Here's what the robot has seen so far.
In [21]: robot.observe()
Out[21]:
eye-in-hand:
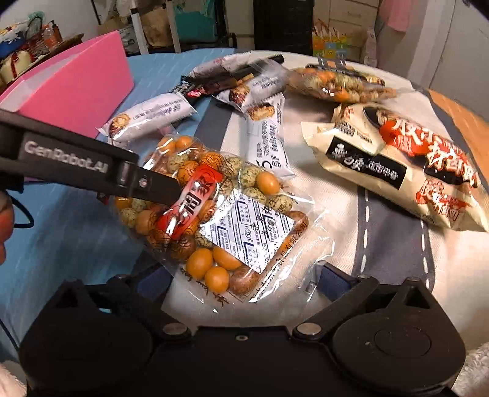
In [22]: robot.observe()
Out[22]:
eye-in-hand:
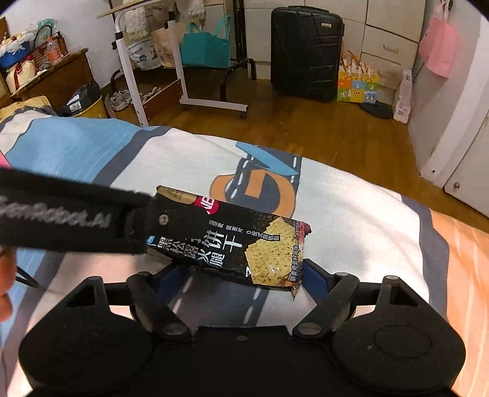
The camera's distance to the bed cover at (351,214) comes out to 182mm.
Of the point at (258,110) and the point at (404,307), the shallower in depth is the point at (404,307).
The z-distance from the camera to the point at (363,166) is 835mm.
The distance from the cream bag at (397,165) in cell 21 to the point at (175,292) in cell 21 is 174mm.
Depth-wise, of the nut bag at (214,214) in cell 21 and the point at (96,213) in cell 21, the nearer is the nut bag at (214,214) in cell 21.
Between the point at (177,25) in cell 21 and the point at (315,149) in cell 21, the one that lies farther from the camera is the point at (177,25) in cell 21.
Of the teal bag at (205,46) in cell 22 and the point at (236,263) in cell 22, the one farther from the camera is the teal bag at (205,46) in cell 22.
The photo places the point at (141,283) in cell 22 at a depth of 84mm.
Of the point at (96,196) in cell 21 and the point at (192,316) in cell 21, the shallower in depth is the point at (192,316) in cell 21.
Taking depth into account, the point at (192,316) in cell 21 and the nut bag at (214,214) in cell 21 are 67mm apart.
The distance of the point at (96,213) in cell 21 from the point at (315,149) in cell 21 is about 194mm.
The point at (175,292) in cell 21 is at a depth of 139mm.
